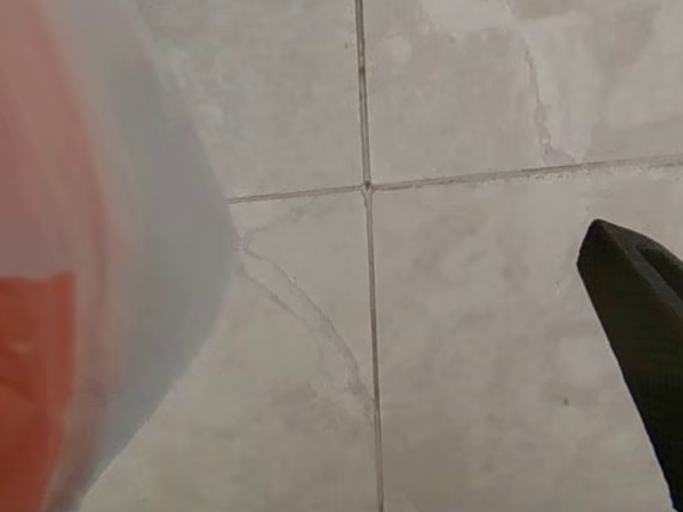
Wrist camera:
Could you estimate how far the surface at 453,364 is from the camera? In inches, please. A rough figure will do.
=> About 18 in
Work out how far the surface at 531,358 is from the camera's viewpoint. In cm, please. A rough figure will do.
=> About 47 cm
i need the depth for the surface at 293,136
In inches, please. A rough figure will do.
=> About 16 in
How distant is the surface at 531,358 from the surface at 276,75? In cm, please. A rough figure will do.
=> About 22 cm
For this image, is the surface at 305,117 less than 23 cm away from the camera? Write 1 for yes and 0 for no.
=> 0
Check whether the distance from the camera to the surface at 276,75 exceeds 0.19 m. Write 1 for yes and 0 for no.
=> 1
